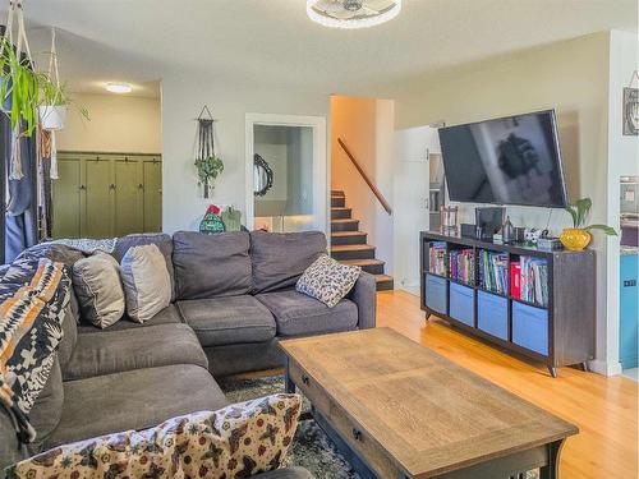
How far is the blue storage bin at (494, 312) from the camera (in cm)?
383.2
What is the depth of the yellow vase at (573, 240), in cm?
333.8
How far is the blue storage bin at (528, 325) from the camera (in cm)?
345.7
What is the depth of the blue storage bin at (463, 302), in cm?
419.5
